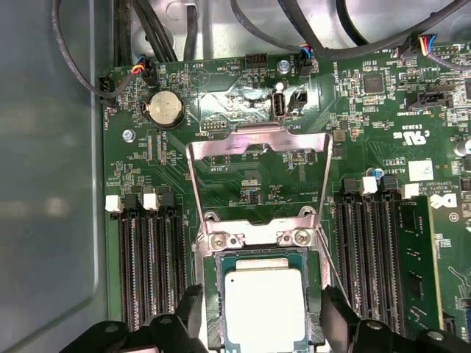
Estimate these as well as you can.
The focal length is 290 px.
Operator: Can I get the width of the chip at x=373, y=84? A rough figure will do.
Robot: About 1 cm across.
